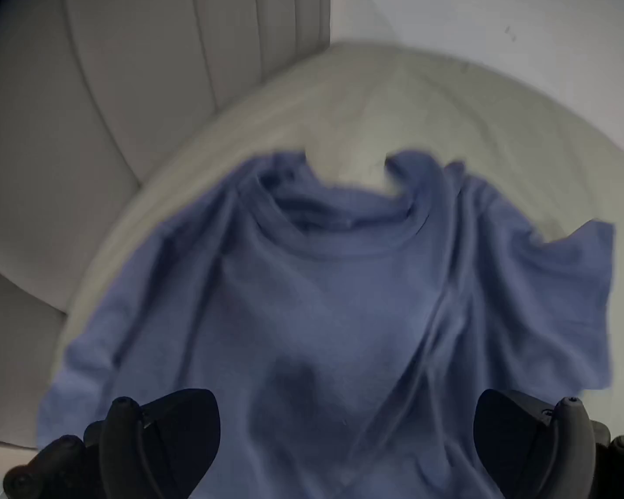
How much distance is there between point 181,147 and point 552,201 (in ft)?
1.41

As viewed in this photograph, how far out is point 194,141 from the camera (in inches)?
10.83

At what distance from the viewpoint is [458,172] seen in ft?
0.64

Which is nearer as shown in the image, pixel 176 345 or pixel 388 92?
pixel 176 345

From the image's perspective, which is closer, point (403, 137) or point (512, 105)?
point (403, 137)

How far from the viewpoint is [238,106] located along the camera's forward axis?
326mm

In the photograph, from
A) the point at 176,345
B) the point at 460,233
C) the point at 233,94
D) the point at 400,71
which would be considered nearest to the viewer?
the point at 176,345

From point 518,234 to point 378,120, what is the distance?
199 mm

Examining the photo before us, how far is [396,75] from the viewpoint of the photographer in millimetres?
386

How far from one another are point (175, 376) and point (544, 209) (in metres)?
0.34

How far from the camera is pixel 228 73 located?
296 millimetres

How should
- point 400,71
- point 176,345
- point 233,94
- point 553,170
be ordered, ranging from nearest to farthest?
1. point 176,345
2. point 553,170
3. point 233,94
4. point 400,71

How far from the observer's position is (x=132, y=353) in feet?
0.43

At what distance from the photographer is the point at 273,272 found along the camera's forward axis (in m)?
0.15

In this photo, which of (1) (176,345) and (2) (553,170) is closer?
(1) (176,345)

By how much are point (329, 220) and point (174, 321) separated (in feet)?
0.40

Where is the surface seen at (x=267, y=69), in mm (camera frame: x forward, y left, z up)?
(380, 91, 329)

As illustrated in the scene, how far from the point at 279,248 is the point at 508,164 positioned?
26.7 cm

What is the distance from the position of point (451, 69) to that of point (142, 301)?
738 mm

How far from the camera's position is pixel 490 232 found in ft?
0.52

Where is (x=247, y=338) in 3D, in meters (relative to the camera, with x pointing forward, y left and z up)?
(0.132, 0.038, -0.049)

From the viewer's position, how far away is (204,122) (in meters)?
0.29

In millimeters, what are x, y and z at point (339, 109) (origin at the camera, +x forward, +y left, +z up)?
(288, -30, 179)
